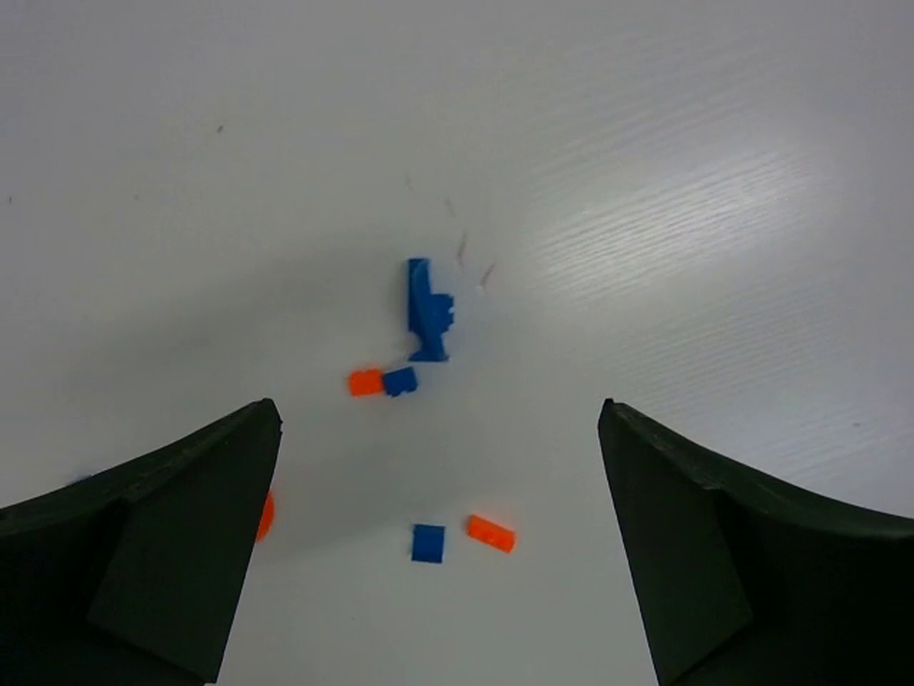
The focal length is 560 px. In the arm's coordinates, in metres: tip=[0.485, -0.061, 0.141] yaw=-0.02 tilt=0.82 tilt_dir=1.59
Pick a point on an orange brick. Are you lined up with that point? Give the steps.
Orange brick: at (480, 529)
Going straight down, the gripper lands at: (458, 369)
Gap right in the image ~ 0.011 m
Gap up in the image ~ -0.081 m
Image right, in the arm's axes = (cos(yaw), sin(yaw)) = (cos(-0.02), sin(-0.02)) = (1.000, -0.020)
Image up, in the arm's axes = (-sin(yaw), cos(yaw)) = (0.020, 1.000)
Move = gap right * image right + gap up * image up = 0.011 * (1.000, -0.020) + (-0.081) * (0.020, 1.000) = (0.009, -0.081) m
New position = tip + move = (0.485, -0.061) + (0.009, -0.081) = (0.494, -0.142) m
Length of the move = sqrt(0.009**2 + (-0.081)**2) = 0.081 m
Lined up (within 0.02 m)? 0.081 >= 0.02, so no
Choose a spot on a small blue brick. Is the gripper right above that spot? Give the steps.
Small blue brick: at (426, 535)
Going straight down, the gripper lands at: (458, 369)
Gap right in the image ~ -0.017 m
Gap up in the image ~ -0.084 m
Image right, in the arm's axes = (cos(yaw), sin(yaw)) = (cos(-0.02), sin(-0.02)) = (1.000, -0.020)
Image up, in the arm's axes = (-sin(yaw), cos(yaw)) = (0.020, 1.000)
Move = gap right * image right + gap up * image up = -0.017 * (1.000, -0.020) + (-0.084) * (0.020, 1.000) = (-0.019, -0.084) m
New position = tip + move = (0.485, -0.061) + (-0.019, -0.084) = (0.466, -0.145) m
Length of the move = sqrt((-0.019)**2 + (-0.084)**2) = 0.086 m
Lined up (within 0.02 m)? 0.086 >= 0.02, so no
